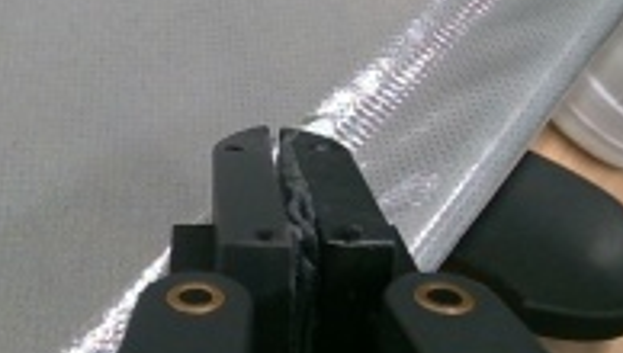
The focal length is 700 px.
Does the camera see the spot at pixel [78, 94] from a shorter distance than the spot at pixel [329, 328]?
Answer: No
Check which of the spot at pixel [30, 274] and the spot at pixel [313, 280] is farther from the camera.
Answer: The spot at pixel [30, 274], I'd say.
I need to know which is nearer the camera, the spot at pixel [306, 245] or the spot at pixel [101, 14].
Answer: The spot at pixel [306, 245] is closer.
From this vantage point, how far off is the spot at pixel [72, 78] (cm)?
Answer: 13.6 cm from the camera.
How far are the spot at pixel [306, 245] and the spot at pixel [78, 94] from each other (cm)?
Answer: I get 7.3 cm.
